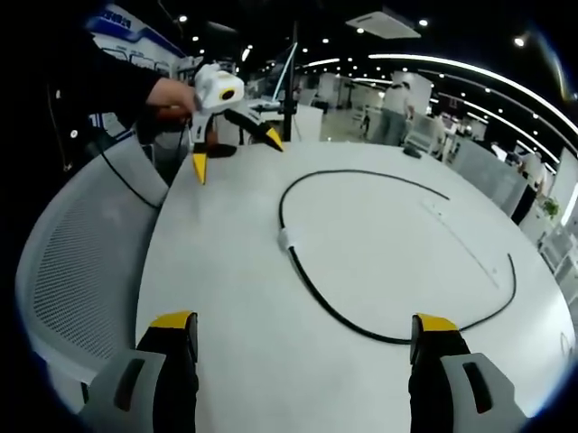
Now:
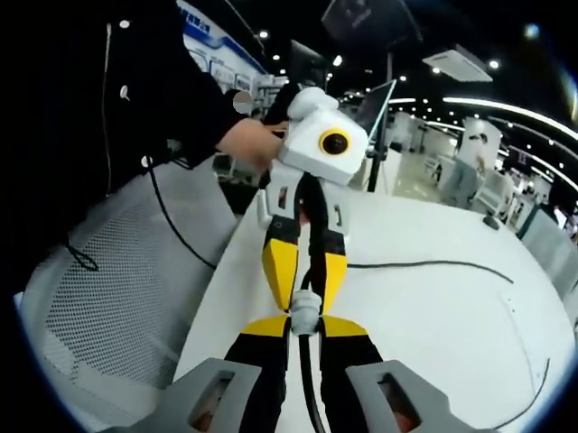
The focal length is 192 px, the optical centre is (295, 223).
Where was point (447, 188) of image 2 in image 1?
[376, 136]
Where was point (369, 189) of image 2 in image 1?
[286, 142]
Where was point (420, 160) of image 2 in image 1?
[347, 114]
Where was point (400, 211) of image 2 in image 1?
[312, 152]
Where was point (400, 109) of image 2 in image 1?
[325, 70]
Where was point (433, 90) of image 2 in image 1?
[357, 49]
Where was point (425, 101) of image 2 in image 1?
[350, 60]
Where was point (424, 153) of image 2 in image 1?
[351, 108]
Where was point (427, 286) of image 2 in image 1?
[336, 199]
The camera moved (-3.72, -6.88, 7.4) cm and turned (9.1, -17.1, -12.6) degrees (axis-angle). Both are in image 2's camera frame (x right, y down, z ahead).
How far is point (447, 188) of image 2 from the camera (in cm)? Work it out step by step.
Same point in image 1: (376, 136)
Lens distortion: too large to triangulate
Depth ≈ 269.8 cm
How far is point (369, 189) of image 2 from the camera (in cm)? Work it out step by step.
Same point in image 1: (286, 142)
Lens distortion: too large to triangulate
Depth ≈ 73.7 cm
